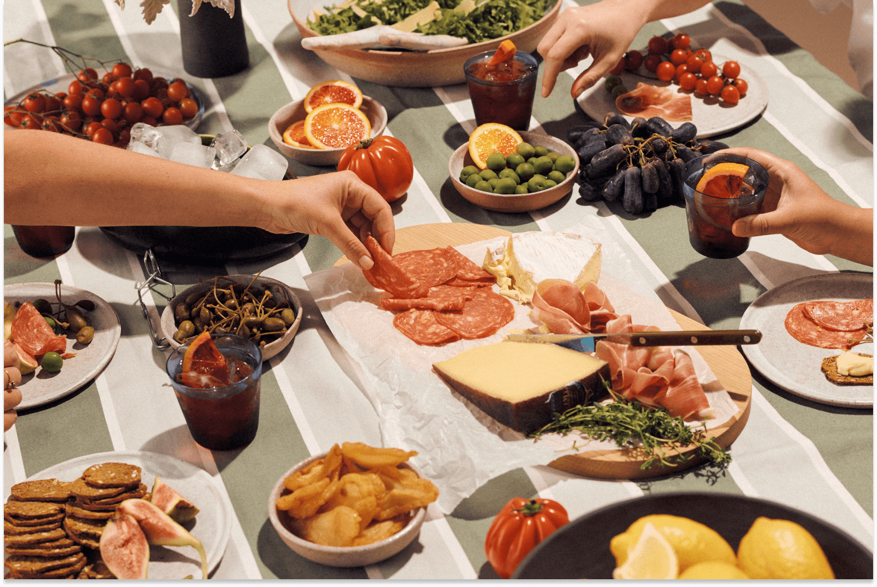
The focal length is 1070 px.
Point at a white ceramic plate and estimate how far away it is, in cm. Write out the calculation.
Position in the image: (182, 484)
Endpoints: (86, 454), (226, 544)
Span in pixels = √((226 - 86)² + (544 - 454)²) = 166 px
Actual span ≈ 13.7 cm
Distance from the camera = focal length · actual span / span in pixels = 1070 · 13.7 / 166 = 88.3 cm
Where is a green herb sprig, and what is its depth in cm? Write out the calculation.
Position in the image: (638, 431)
Endpoints: (556, 413), (729, 454)
Span in pixels = √((729 - 556)² + (454 - 413)²) = 178 px
Actual span ≈ 15.2 cm
Distance from the camera = focal length · actual span / span in pixels = 1070 · 15.2 / 178 = 91.4 cm
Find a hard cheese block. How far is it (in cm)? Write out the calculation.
Position in the image: (525, 381)
Endpoints: (432, 367), (610, 379)
Span in pixels = √((610 - 432)² + (379 - 367)²) = 178 px
Actual span ≈ 15.6 cm
Distance from the camera = focal length · actual span / span in pixels = 1070 · 15.6 / 178 = 93.8 cm
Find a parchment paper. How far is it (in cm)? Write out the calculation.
Position in the image: (445, 411)
Endpoints: (360, 376), (714, 376)
Span in pixels = 714 - 360 = 354 px
Actual span ≈ 32.2 cm
Distance from the camera = focal length · actual span / span in pixels = 1070 · 32.2 / 354 = 97.3 cm
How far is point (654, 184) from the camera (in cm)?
117.8
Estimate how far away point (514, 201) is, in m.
1.198
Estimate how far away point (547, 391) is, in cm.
91.6
